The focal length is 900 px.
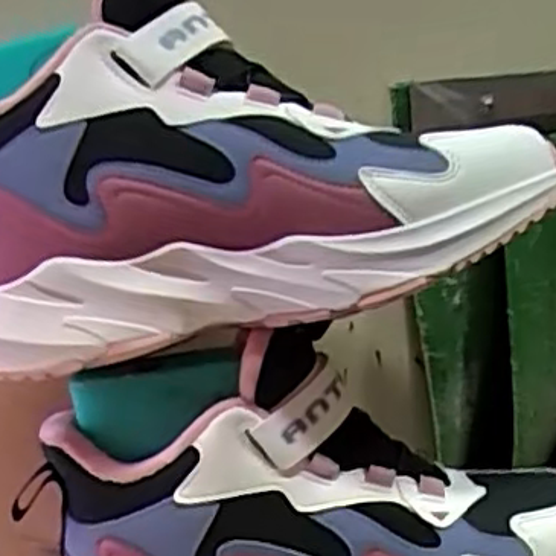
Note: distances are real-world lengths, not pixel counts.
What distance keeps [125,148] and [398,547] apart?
19.6 cm

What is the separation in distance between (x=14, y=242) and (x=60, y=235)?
1.9 centimetres

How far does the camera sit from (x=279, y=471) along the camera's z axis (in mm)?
365

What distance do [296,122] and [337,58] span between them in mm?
55

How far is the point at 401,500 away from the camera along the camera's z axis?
14.69 inches

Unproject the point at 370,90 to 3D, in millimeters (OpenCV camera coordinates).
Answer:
(45, -91, 441)

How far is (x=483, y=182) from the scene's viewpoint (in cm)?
33.4

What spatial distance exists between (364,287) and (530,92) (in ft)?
0.56

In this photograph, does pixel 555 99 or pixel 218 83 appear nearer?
pixel 218 83

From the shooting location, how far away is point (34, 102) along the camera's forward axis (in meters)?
0.36

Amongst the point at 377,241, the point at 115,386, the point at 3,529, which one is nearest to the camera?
the point at 377,241

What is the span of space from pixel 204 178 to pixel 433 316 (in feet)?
0.54

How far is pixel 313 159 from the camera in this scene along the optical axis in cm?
33.6

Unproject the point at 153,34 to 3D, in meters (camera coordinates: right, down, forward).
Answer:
(-0.048, -0.094, 0.351)

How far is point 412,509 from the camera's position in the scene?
374mm

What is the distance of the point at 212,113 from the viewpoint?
1.139 ft

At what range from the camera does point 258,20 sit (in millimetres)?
345

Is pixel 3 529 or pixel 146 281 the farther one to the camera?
pixel 3 529

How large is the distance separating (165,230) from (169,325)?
36 millimetres

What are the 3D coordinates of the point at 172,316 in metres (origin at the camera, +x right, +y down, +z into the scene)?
(-0.040, 0.015, 0.342)

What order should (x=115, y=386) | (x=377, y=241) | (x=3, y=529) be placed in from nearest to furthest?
(x=377, y=241), (x=115, y=386), (x=3, y=529)

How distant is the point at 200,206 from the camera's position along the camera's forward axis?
33.6 cm
